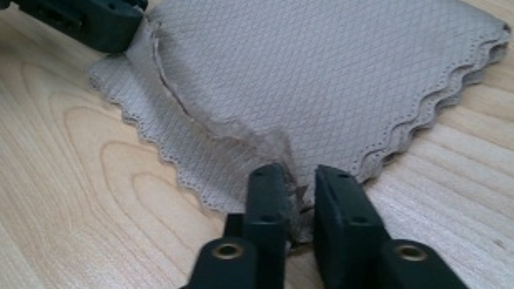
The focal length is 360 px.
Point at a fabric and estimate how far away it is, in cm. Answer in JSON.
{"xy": [295, 75], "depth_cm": 12.6}
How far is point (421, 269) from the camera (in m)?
0.06
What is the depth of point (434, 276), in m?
0.06
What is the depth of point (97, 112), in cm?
15.2
